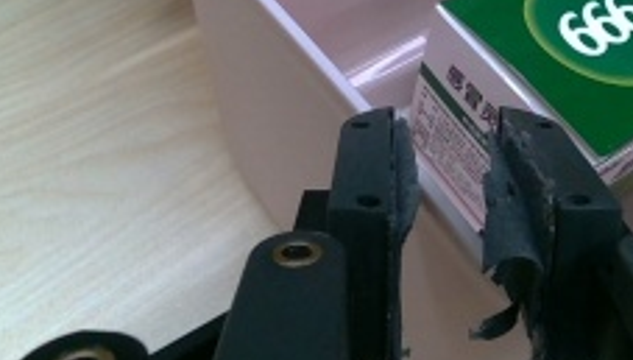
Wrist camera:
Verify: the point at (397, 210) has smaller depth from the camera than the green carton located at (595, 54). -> Yes.
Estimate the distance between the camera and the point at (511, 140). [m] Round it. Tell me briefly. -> Roughly 0.09 m from the viewpoint.
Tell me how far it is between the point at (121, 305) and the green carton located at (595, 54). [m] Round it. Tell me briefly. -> Estimated: 0.18 m.
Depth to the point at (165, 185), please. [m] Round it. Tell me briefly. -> Roughly 0.25 m from the viewpoint.
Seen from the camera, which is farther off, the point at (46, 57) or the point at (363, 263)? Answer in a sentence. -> The point at (46, 57) is the farther one.
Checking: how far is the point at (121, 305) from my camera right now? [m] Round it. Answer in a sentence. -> The depth is 0.22 m.
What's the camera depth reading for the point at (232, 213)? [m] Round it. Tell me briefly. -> Maybe 0.24 m.
